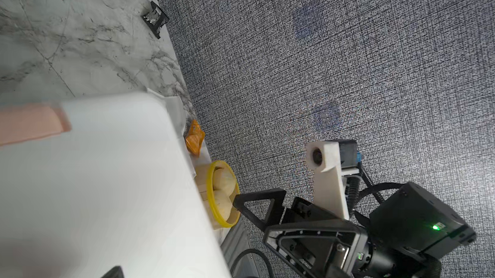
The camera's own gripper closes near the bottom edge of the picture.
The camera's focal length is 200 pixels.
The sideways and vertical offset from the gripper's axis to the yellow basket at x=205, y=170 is 3.6 centimeters to the left and 15.1 centimeters down.
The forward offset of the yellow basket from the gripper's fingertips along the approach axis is 36.1 centimeters.
